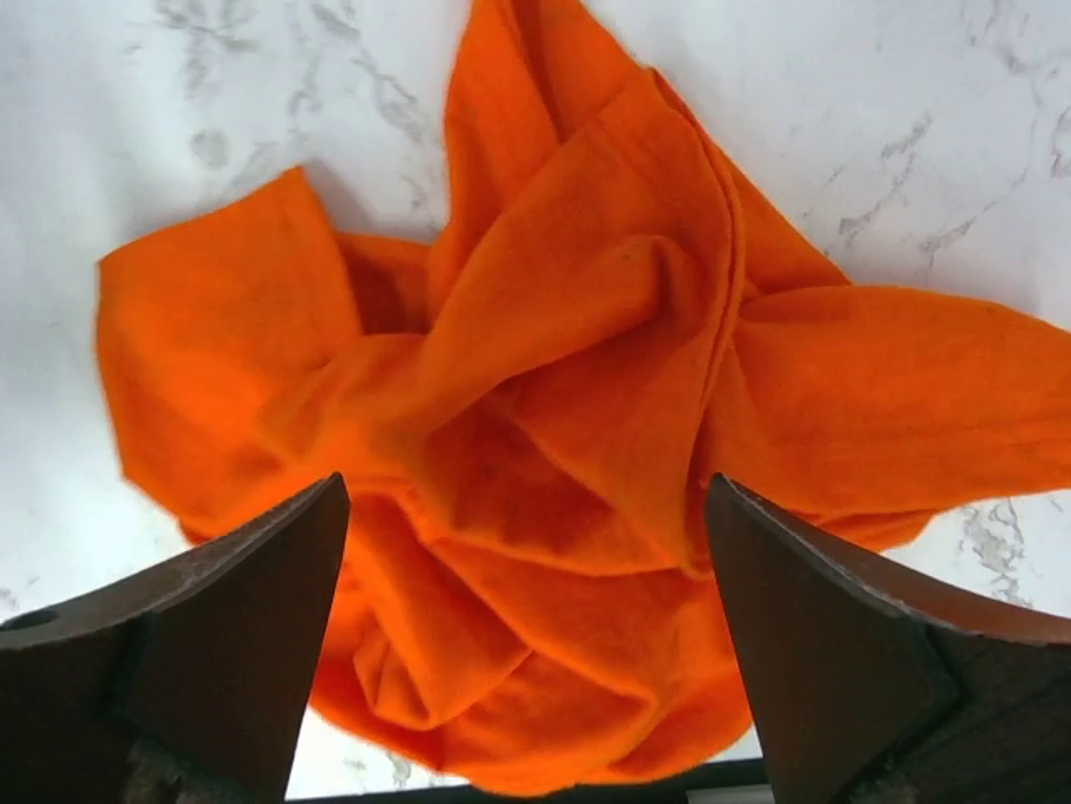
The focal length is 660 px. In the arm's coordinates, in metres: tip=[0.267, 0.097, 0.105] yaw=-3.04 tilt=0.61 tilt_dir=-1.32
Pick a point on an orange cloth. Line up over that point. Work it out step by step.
Orange cloth: at (526, 389)
Where the gripper would land: (539, 441)
Gap right in the image ≈ -0.005 m
Gap up in the image ≈ 0.013 m
Image right, in the arm's axes = (cos(yaw), sin(yaw)) = (cos(-3.04), sin(-3.04)) = (-0.995, -0.101)
Image up, in the arm's axes = (-sin(yaw), cos(yaw)) = (0.101, -0.995)
Move = gap right * image right + gap up * image up = -0.005 * (-0.995, -0.101) + 0.013 * (0.101, -0.995) = (0.006, -0.012) m
New position = tip + move = (0.267, 0.097) + (0.006, -0.012) = (0.273, 0.085) m
Length of the move = sqrt(0.006^2 + (-0.012)^2) = 0.013 m
Lined up already (within 0.02 m)? 0.013 < 0.02, so yes
